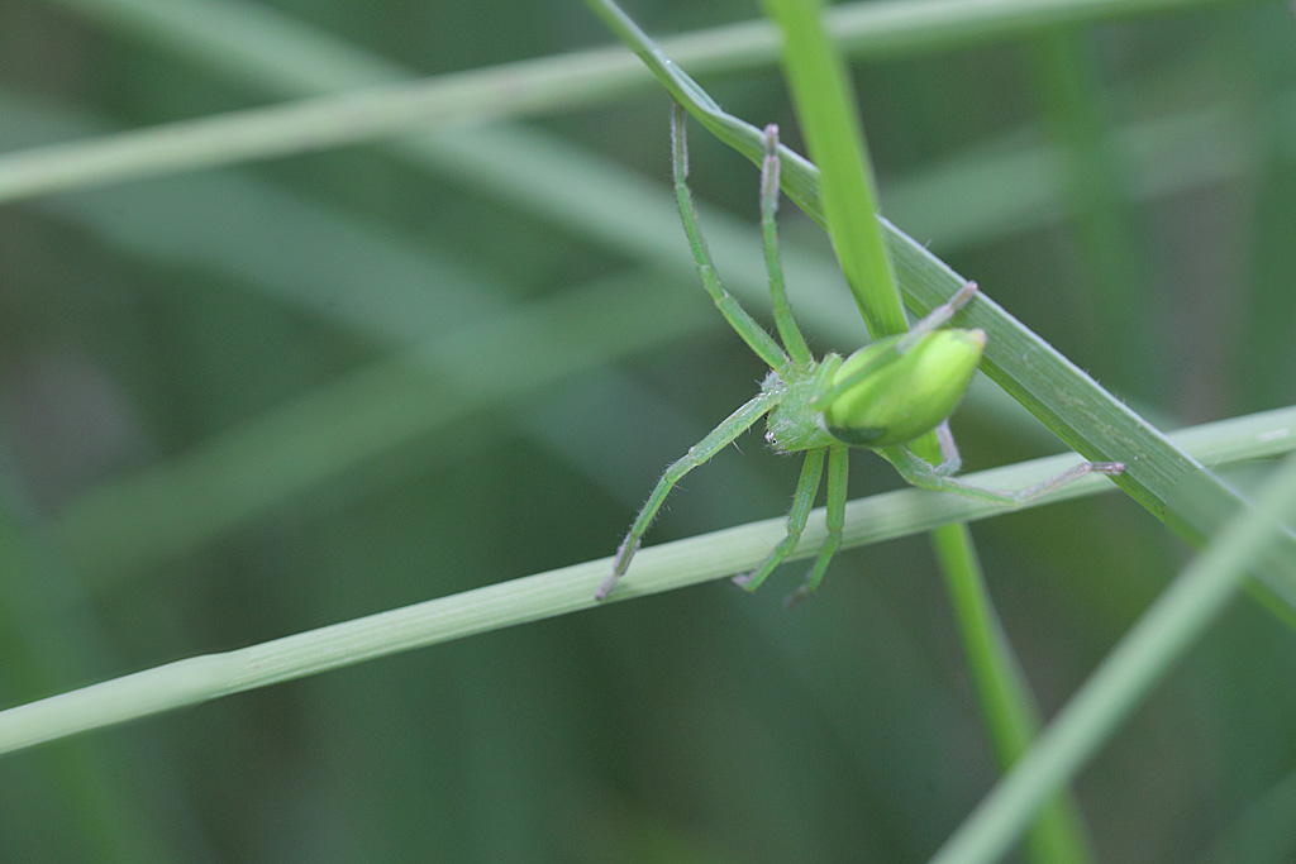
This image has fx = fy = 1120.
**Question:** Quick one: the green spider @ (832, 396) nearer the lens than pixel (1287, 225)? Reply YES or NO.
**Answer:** YES

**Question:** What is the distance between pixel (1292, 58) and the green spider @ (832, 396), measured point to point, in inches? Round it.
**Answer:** About 2 in

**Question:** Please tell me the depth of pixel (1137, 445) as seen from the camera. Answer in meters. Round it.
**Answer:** About 0.05 m

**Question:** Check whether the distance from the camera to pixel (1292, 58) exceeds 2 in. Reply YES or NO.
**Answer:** YES

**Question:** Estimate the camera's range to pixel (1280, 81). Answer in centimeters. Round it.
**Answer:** About 9 cm

